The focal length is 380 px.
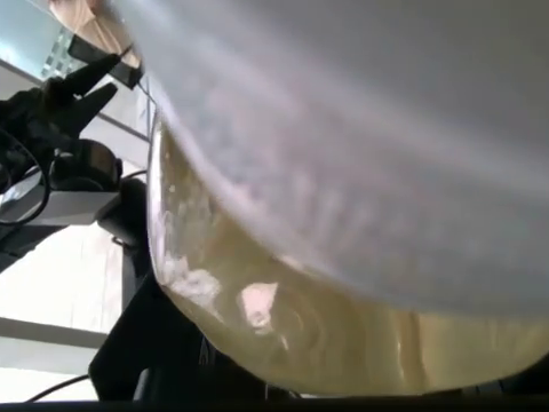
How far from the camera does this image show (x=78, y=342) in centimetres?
182.7

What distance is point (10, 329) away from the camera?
5.359 feet

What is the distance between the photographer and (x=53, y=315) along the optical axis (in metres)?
1.72

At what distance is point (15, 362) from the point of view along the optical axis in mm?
1693

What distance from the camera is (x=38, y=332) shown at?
170.2cm

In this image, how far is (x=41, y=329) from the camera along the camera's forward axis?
5.636 feet

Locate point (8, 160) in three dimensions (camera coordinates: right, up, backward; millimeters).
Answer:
(-292, 50, -418)

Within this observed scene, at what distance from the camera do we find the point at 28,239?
462 mm

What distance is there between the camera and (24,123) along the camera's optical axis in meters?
0.42

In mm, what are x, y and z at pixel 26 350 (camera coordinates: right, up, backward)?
(-1098, -644, -1687)

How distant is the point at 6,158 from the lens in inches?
16.39
